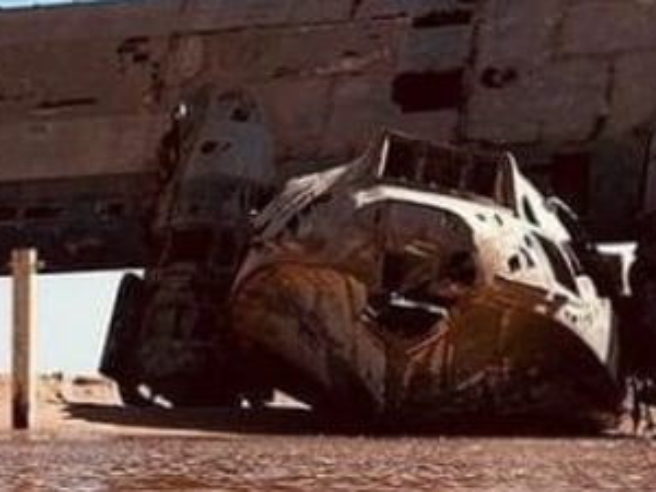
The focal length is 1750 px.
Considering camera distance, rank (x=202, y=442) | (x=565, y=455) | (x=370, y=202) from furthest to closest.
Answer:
(x=370, y=202)
(x=202, y=442)
(x=565, y=455)

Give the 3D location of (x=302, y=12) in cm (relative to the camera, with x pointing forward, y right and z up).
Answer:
(2464, -34, 327)

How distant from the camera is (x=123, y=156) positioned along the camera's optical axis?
23.6 m

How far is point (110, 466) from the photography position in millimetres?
5498

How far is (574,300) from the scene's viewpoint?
1554cm

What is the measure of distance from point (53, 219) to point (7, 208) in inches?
28.1

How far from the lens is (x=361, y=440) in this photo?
12.5 metres

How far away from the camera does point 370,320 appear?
14942 millimetres

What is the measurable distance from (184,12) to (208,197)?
238 inches

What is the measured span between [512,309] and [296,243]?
6.50 feet

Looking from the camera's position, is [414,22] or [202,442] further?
[414,22]

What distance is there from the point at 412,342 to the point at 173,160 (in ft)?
22.4

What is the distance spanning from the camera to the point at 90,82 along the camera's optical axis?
24.7 metres

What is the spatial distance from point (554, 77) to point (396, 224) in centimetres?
811

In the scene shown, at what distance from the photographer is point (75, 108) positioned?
24.5m

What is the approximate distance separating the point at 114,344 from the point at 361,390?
17.8 feet

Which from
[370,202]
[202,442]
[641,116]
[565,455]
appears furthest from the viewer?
[641,116]

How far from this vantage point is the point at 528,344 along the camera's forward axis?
602 inches

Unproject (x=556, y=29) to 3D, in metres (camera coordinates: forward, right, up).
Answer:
(22.78, 2.99, 2.83)

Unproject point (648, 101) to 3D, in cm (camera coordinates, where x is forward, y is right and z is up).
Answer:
(2109, 389, 176)

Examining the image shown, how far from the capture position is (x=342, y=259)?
14925mm

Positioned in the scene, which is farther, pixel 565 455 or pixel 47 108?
pixel 47 108

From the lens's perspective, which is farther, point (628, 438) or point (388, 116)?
point (388, 116)
